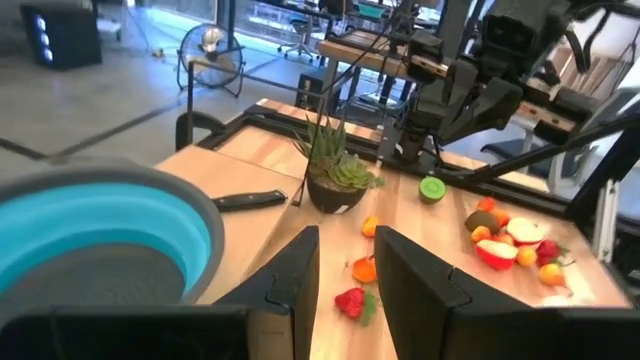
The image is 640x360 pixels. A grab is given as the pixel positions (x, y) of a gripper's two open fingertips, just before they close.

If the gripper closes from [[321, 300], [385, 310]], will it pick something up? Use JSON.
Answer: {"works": true}

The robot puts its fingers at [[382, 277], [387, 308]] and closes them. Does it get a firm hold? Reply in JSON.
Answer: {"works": false, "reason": "misses"}

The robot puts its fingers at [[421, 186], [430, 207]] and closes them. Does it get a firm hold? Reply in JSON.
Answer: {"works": true}

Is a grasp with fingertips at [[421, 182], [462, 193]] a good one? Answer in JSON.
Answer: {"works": false, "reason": "misses"}

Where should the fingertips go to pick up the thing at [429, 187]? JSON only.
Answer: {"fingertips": [[412, 189], [445, 204]]}

